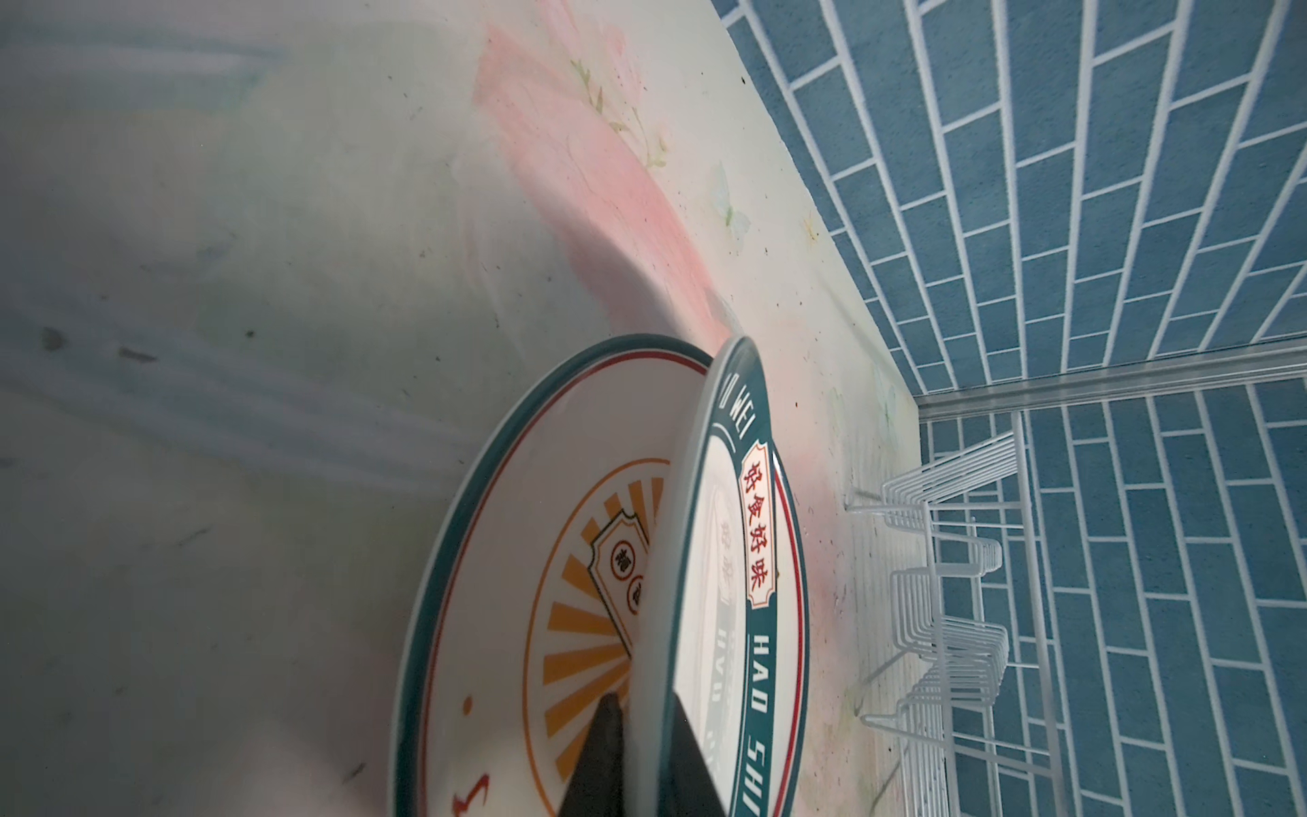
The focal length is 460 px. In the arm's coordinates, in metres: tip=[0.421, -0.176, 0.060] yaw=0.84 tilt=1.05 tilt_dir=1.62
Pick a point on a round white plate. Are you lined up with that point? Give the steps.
Round white plate: pixel (524, 631)
Where the gripper would land if lowered vertically: (508, 676)
Offset right in the image: about 0.004 m
Offset up in the image: about 0.009 m
Image right, in the arm's axes = (cos(yaw), sin(yaw)) = (cos(0.84), sin(0.84)) = (0.667, 0.745)
Image up, in the arm's axes = (-sin(yaw), cos(yaw)) = (-0.745, 0.667)
Move = offset right * image right + offset up * image up = 0.004 * (0.667, 0.745) + 0.009 * (-0.745, 0.667) = (-0.004, 0.009) m
Goal = tip + move = (0.421, -0.176) + (-0.004, 0.009) = (0.417, -0.167) m
Length of the move = sqrt((-0.004)^2 + 0.009^2) = 0.010 m
Lined up (within 0.02 m)? 0.010 < 0.02, so yes
